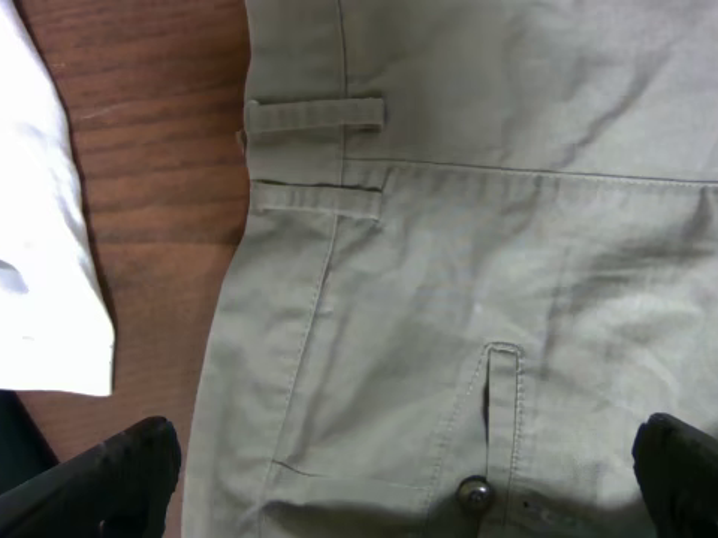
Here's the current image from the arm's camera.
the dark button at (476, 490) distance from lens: 21 cm
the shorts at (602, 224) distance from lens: 19 cm
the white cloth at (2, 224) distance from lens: 20 cm
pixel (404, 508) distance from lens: 21 cm
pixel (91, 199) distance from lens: 20 cm
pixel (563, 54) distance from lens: 19 cm
